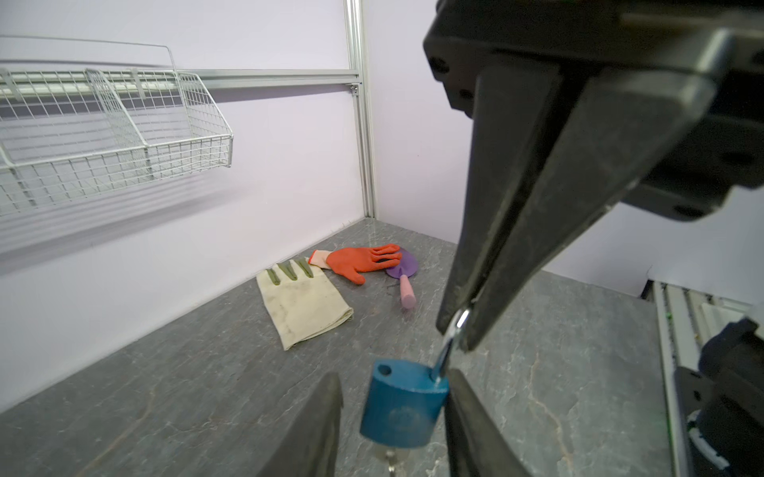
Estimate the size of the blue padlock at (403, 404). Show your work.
True size ≈ 2.2 cm
Opposite edges: (367, 397), (439, 412)
Size in the image = √((439 - 367)² + (412 - 397)²) = 74 px
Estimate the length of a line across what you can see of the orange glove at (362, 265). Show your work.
True size ≈ 15.7 cm
Opposite edges: (331, 268), (399, 262)
Size in the image = √((399 - 331)² + (268 - 262)²) = 68 px
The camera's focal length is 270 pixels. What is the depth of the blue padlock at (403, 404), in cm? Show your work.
Distance from the camera = focal length × true size / size in the image = 270 × 2.2 / 74 = 8.0 cm
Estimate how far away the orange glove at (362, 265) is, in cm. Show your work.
Distance from the camera = focal length × true size / size in the image = 270 × 15.7 / 68 = 62.3 cm
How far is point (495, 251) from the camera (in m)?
0.080
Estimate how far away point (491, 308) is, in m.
0.079
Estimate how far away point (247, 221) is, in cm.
62.4
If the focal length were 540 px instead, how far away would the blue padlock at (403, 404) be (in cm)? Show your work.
Distance from the camera = focal length × true size / size in the image = 540 × 2.2 / 74 = 16.1 cm
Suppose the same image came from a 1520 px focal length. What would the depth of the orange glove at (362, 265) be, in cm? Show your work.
Distance from the camera = focal length × true size / size in the image = 1520 × 15.7 / 68 = 350.9 cm
